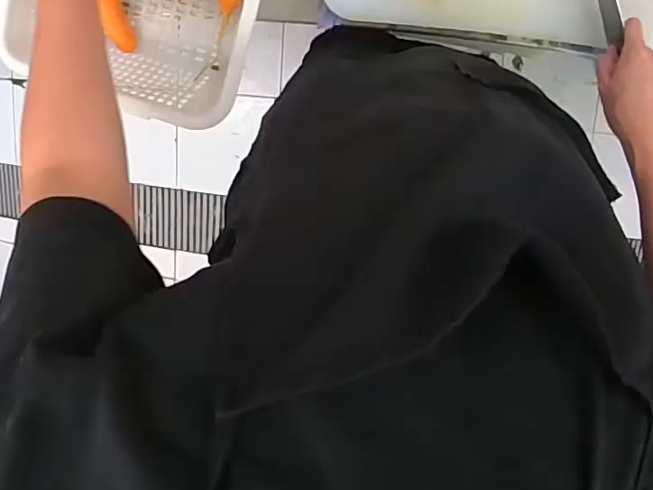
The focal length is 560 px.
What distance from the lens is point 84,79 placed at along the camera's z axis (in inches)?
16.20

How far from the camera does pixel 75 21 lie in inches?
16.18

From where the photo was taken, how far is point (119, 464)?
19.8 centimetres

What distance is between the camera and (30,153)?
1.293 ft

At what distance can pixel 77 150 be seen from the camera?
0.400m

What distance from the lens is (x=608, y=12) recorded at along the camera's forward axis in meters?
0.503

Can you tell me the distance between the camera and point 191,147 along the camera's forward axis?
162.3 cm

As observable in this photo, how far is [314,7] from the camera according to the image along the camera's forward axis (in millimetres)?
586
